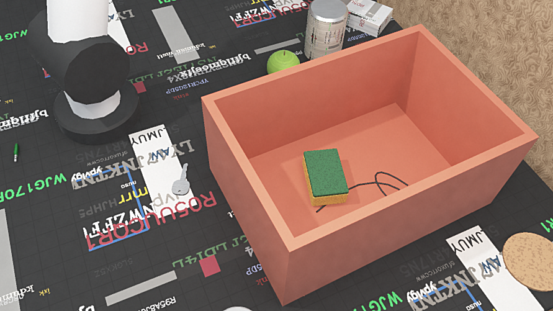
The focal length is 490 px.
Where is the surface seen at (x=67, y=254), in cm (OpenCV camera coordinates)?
(-30.3, 14.4, 71.7)

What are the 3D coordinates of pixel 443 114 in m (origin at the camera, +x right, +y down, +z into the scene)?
(0.273, -0.067, 0.804)

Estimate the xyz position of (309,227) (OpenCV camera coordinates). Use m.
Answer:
(0.050, 0.110, 0.754)

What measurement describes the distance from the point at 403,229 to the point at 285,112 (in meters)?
0.253

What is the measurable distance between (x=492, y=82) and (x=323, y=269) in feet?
2.216

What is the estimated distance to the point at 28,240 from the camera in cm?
72.8

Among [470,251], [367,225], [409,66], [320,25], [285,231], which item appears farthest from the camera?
[320,25]

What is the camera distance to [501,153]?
64.0 centimetres

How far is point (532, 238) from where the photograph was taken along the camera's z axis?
75.6 centimetres

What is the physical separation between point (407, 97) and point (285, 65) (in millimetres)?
226

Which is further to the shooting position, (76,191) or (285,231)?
(76,191)

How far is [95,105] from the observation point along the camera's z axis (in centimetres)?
80.5

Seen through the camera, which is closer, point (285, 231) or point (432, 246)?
point (285, 231)

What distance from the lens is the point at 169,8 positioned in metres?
1.066

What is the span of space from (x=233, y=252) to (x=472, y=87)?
427 millimetres

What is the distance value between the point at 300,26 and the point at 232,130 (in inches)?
15.64

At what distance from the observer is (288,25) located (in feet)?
3.432

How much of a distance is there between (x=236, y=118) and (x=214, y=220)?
161 mm

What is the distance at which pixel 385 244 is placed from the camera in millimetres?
694

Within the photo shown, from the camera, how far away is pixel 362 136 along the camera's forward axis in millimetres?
865

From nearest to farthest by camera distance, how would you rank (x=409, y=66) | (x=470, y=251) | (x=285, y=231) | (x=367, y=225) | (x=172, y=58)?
1. (x=285, y=231)
2. (x=367, y=225)
3. (x=470, y=251)
4. (x=409, y=66)
5. (x=172, y=58)

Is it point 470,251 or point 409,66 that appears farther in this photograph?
point 409,66

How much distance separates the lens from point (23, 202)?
0.766m
